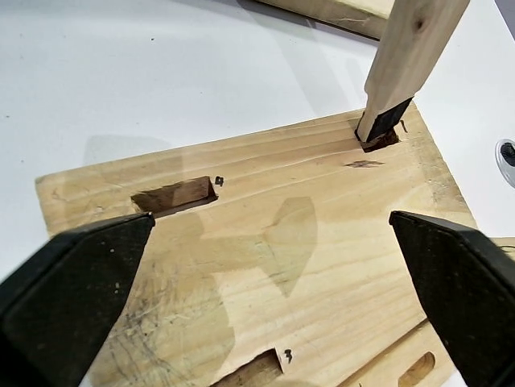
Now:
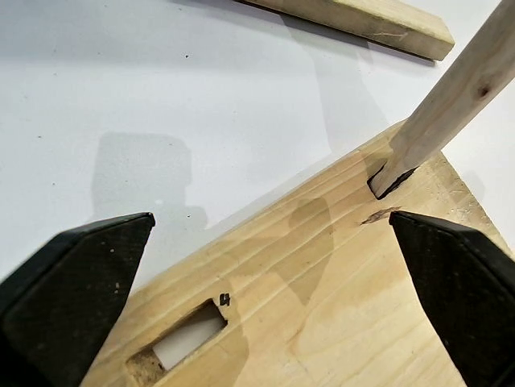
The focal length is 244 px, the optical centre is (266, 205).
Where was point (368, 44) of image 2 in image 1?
[336, 32]
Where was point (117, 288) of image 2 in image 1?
on the gripper
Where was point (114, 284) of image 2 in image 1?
on the gripper
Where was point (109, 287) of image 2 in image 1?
on the gripper
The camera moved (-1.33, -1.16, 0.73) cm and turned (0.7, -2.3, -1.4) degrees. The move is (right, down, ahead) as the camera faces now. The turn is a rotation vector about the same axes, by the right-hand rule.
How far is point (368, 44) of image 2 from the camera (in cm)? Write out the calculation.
In image 1: (336, 32)
Lens distortion: small
Without the rotation = (336, 32) rotated by (-0.7, 2.3, 1.4) degrees = (350, 36)
Shift in x = 350 - 368 = -18 px
Pixels from centre = 350 - 266 = 84 px
Depth = (focal length * move right - pixels from centre * move ahead) / shift = (244 * (-1.33) - 84 * 0.73) / (-18) = (-324.52 - 61.32) / (-18) = -385.84 / (-18) = 21.4 cm
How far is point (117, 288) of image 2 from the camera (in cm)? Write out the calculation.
In image 1: it moves with the camera, so can't triangulate
Estimated depth ≈ 7.8 cm
